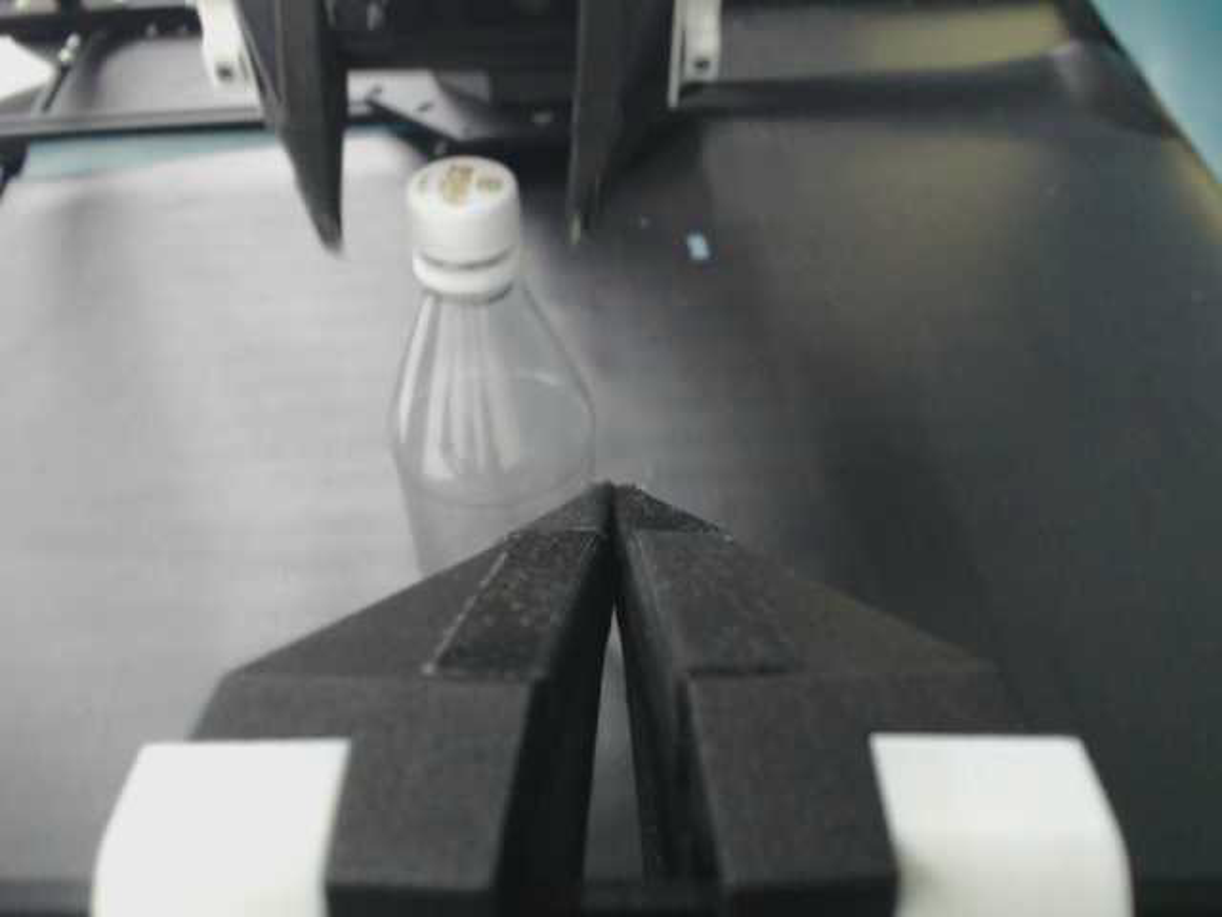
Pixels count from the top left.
Quick one: is the white bottle cap under 5.8cm wide? Answer: Yes
Tell me the distance between the camera and the white bottle cap. (Unit: cm) Just the number. Answer: 33.2
